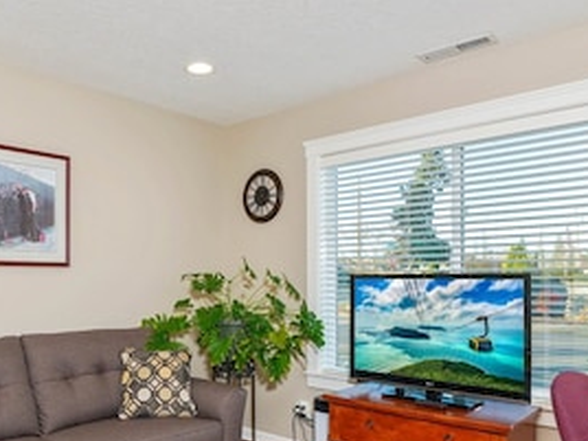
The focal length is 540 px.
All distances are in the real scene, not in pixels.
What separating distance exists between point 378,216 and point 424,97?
775 millimetres

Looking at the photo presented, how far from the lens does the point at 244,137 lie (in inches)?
175

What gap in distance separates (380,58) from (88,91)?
74.8 inches

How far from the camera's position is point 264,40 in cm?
299

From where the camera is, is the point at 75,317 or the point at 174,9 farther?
the point at 75,317

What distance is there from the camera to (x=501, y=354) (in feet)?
9.12

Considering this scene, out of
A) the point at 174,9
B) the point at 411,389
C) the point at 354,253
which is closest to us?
the point at 174,9

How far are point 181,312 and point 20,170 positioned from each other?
5.13 feet

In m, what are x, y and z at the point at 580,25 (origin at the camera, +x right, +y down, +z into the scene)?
(1.40, -0.95, 3.02)

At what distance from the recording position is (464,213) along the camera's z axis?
11.0 ft

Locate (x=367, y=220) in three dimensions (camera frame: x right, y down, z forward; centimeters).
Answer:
(46, 3, 374)

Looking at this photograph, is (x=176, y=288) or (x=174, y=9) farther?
(x=176, y=288)

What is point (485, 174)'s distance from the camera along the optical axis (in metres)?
3.29

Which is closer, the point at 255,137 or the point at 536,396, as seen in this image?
the point at 536,396

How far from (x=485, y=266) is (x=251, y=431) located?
212 cm

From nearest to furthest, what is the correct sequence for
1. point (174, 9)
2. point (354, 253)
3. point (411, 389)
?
point (174, 9)
point (411, 389)
point (354, 253)

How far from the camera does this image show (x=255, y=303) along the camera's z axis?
413 centimetres

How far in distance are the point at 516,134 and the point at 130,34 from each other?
214 cm

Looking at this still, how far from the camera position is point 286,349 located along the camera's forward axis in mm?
3570

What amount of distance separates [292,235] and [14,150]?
1.97m

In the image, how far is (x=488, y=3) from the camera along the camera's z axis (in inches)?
107

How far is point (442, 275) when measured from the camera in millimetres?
2986

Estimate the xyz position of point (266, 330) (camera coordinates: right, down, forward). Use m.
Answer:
(-0.21, 0.75, 3.57)
